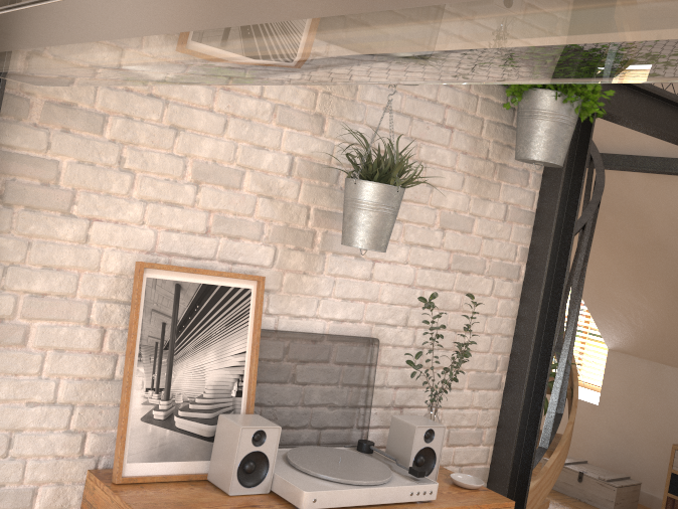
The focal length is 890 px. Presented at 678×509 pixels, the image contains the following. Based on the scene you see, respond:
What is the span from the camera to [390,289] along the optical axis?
305 cm

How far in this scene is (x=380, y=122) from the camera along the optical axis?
269 centimetres

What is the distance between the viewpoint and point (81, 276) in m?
2.38

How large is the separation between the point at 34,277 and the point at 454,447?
1.74 metres

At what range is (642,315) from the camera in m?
6.62

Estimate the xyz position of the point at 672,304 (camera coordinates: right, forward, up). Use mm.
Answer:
(2335, 6269, -346)

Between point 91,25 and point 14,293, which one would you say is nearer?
point 91,25

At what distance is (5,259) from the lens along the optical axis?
2247 mm

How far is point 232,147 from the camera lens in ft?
8.51

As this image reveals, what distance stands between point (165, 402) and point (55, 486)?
0.35 meters

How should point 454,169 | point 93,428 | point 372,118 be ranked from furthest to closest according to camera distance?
point 454,169 > point 372,118 > point 93,428

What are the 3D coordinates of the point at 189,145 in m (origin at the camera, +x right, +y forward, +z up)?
(-0.42, 2.51, 0.31)

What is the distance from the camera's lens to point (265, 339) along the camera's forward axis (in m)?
2.75

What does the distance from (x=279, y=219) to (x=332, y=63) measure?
233cm

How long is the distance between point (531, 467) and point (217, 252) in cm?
163

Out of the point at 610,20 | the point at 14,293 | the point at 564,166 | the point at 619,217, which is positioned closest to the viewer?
the point at 610,20

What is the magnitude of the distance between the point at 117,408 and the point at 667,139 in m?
2.66

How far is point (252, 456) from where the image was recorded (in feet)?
8.16

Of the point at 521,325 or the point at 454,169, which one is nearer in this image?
the point at 454,169

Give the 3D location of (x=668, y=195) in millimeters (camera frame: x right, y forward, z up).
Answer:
(2028, 5469, 363)

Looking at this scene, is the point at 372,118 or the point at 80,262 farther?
the point at 372,118

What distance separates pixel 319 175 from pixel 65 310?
88 centimetres

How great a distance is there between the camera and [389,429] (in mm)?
2922
